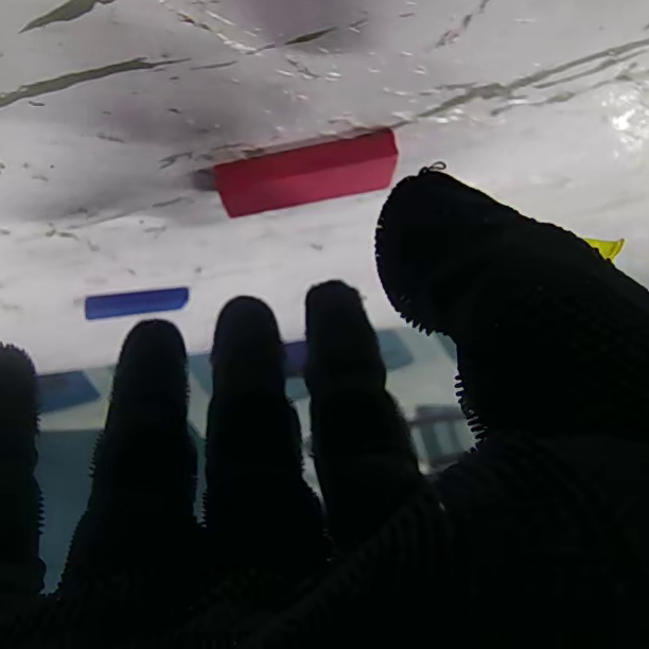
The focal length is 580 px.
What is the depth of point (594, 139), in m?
0.16
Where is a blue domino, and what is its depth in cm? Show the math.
Position in the image: (137, 302)
Edge pixels: (85, 308), (187, 297)
Size in pixels = √((187 - 85)² + (308 - 297)²) = 103 px
True size ≈ 4.3 cm
Distance from the camera = focal length · true size / size in pixels = 580 · 4.3 / 103 = 24.2 cm
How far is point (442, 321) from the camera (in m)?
0.08
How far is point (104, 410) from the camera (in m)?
0.62
